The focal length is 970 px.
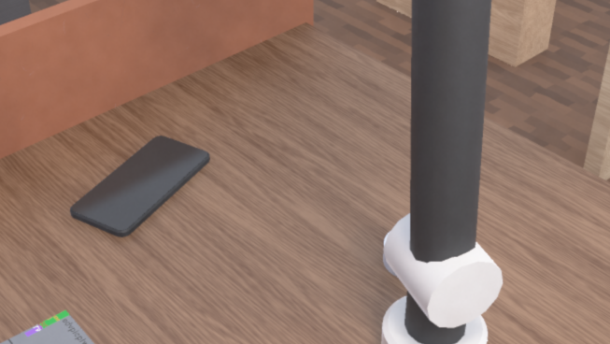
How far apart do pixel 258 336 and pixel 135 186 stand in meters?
0.223

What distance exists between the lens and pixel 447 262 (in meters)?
0.668

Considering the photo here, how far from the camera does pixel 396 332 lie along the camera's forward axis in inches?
28.99

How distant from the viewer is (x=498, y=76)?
2585mm

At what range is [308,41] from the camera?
1156 mm

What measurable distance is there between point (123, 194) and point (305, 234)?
0.178 metres

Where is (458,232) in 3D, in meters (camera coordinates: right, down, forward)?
(0.103, 0.041, 0.654)

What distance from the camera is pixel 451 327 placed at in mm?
714

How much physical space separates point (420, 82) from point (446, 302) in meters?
0.172

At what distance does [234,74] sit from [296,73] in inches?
2.76

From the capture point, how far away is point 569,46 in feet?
8.884

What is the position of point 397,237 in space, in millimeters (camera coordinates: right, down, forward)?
(67, 48, 704)

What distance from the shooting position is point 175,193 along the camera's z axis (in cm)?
92.4

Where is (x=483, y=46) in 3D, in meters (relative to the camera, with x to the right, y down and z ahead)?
(0.105, -0.074, 0.572)

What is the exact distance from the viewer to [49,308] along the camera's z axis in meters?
0.804

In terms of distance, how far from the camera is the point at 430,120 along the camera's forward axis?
59.9cm

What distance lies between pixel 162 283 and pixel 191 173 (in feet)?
0.484
